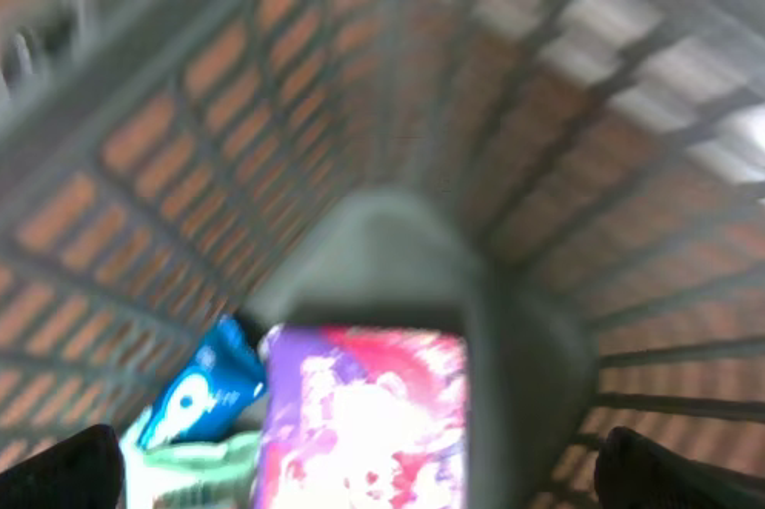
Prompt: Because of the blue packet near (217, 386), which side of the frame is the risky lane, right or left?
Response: left

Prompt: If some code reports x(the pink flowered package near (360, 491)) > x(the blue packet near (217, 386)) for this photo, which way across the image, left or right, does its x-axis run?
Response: right

